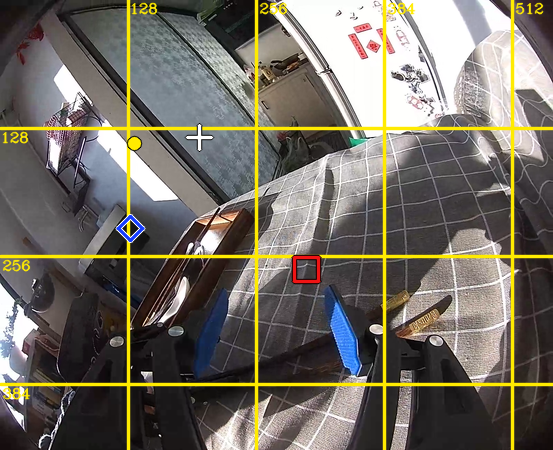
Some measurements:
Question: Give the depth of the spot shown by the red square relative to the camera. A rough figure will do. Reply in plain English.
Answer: The spot shown by the red square sits 8 in from the camera.

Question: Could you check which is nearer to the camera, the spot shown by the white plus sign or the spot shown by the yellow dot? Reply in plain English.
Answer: Of the two, the spot shown by the white plus sign and the spot shown by the yellow dot, the one nearest the camera is the spot shown by the yellow dot.

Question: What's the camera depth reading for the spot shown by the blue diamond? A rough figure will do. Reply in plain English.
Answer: From the lens, the spot shown by the blue diamond is about 35 in away.

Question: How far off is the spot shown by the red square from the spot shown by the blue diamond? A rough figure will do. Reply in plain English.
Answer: distance from the spot shown by the blue diamond to the spot shown by the red square is roughly 40 in

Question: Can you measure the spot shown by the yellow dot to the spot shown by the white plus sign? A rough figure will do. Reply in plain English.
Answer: In the real scene, the spot shown by the yellow dot and the spot shown by the white plus sign are separated by 17 in, point to point.

